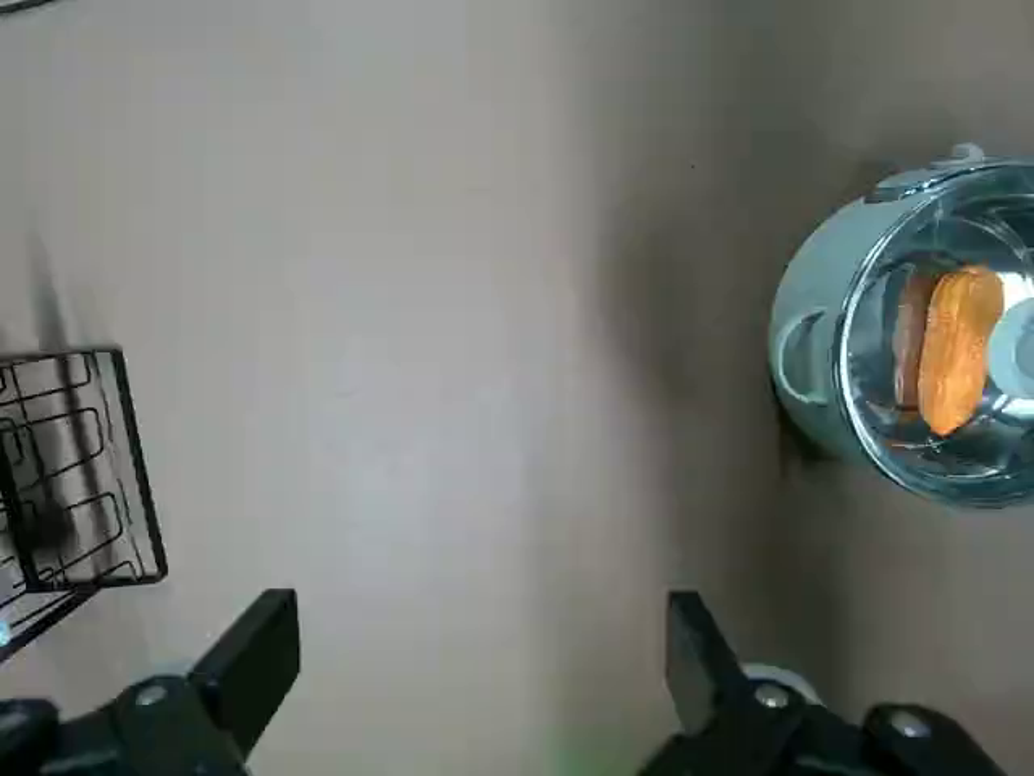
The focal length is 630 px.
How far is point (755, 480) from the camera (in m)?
0.597
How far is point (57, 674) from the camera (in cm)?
63.3
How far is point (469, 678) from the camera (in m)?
0.635
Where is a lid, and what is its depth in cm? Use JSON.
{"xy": [934, 343], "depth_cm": 50.7}
